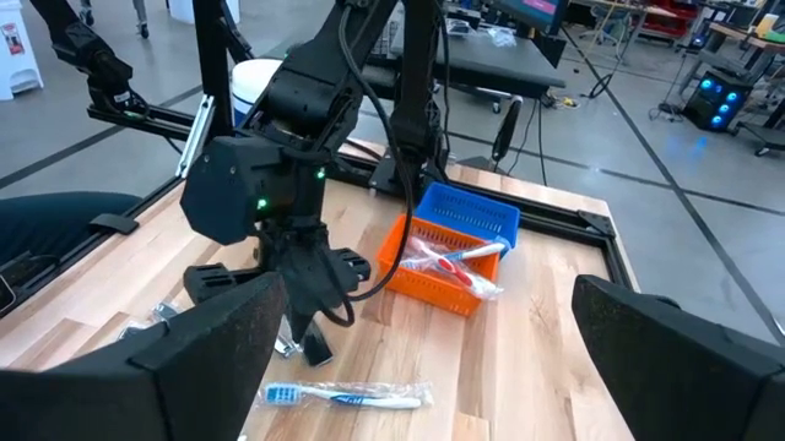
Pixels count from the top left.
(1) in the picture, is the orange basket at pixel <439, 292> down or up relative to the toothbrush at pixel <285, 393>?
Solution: up
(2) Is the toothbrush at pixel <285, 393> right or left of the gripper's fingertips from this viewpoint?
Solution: left
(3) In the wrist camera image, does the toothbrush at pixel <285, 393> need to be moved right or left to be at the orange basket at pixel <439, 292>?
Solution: right
